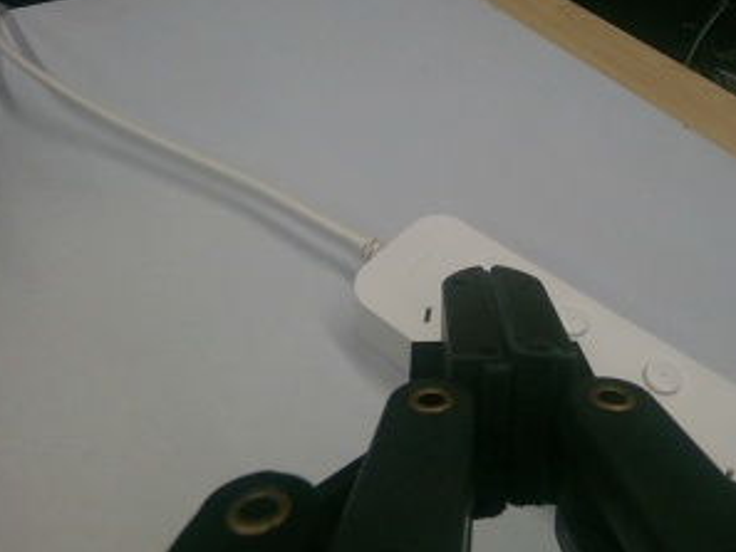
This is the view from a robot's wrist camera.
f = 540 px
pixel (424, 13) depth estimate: 42.9 centimetres
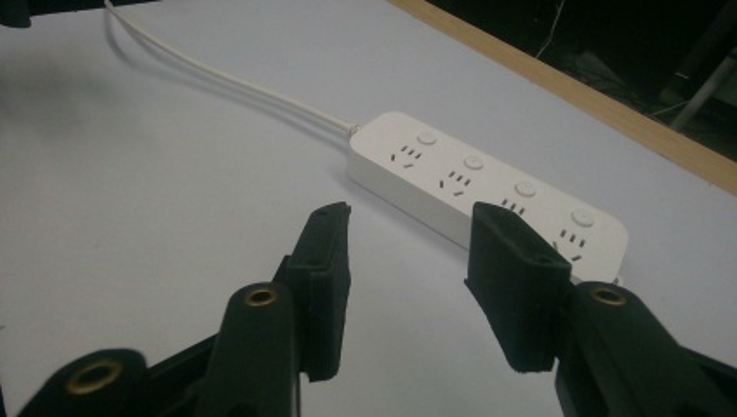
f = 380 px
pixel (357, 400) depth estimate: 19.6 centimetres
